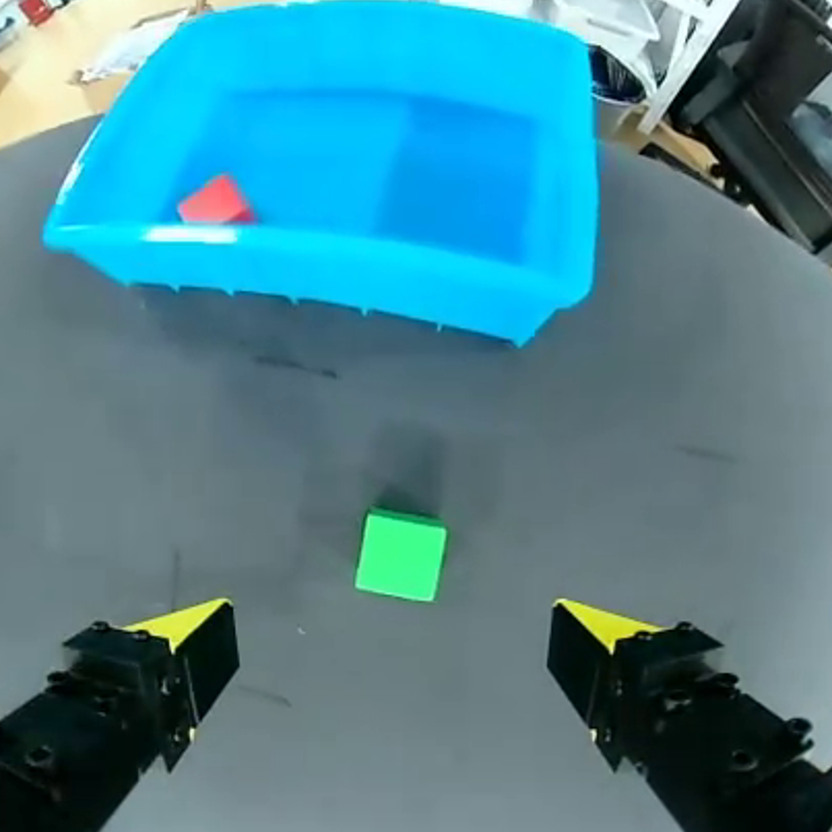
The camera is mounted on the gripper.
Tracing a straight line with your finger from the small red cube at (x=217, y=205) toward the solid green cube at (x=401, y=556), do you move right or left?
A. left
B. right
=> B
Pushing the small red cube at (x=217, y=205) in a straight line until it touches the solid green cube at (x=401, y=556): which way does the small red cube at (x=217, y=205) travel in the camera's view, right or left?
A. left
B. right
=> B
